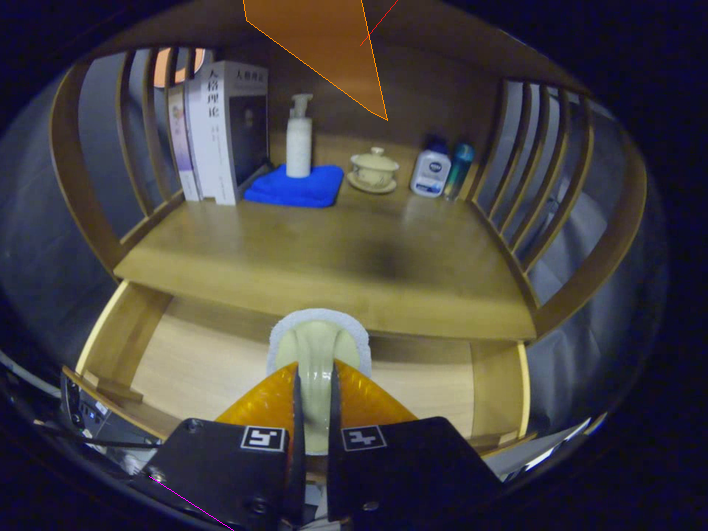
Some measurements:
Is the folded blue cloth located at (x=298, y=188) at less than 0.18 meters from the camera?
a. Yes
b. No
b
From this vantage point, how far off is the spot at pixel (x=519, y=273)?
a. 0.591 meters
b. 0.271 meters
b
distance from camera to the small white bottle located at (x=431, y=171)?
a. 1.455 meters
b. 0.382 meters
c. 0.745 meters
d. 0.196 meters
b
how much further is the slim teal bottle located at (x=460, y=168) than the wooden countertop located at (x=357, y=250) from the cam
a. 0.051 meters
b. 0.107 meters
b
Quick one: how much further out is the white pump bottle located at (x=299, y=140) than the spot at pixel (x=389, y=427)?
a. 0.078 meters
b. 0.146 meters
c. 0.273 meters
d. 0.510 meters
c
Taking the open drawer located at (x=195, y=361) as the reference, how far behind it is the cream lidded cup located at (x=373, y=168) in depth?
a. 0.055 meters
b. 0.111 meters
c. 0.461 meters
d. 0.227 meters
b
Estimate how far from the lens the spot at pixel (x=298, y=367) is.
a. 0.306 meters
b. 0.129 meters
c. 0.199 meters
b
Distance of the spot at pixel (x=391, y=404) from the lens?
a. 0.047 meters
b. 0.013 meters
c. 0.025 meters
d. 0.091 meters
d
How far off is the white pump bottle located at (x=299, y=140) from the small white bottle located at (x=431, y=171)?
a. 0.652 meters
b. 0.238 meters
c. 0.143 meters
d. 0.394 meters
b
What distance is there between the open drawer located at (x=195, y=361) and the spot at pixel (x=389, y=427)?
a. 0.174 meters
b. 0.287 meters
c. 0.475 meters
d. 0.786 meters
b
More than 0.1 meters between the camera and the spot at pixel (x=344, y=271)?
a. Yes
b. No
a
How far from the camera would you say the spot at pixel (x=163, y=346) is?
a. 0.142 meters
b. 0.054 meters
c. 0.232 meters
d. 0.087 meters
c
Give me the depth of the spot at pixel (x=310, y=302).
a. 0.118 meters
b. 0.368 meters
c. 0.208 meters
c
